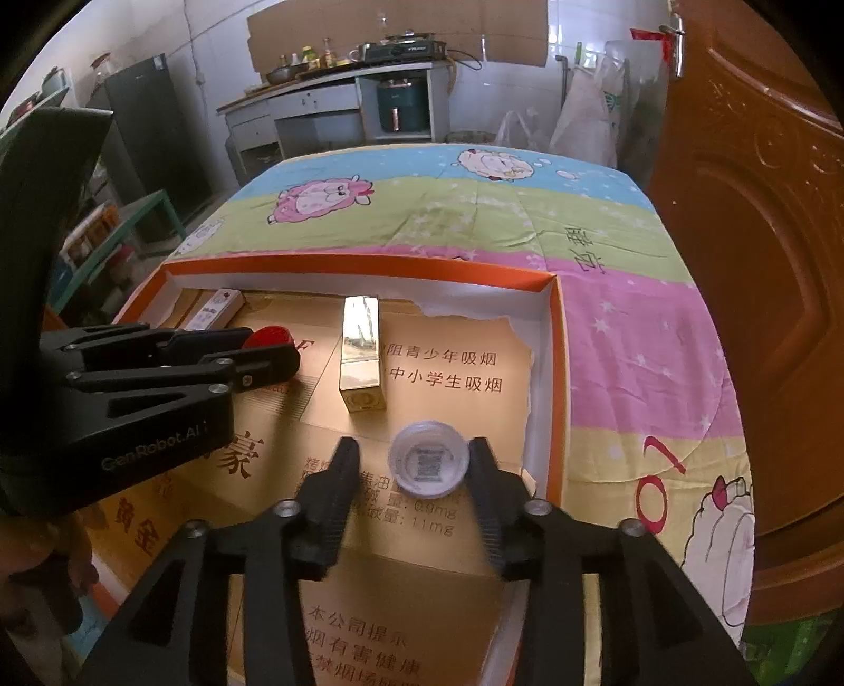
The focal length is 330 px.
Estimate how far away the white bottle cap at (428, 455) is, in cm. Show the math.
Physical size ≈ 3.0 cm
Endpoints: (428, 420), (428, 497)
Apparent size = 497 - 420 = 77 px
Depth = focal length * physical size / apparent size = 330 * 3.0 / 77 = 12.9 cm
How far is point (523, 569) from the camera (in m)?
0.064
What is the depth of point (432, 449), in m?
0.125
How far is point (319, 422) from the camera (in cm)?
14.2
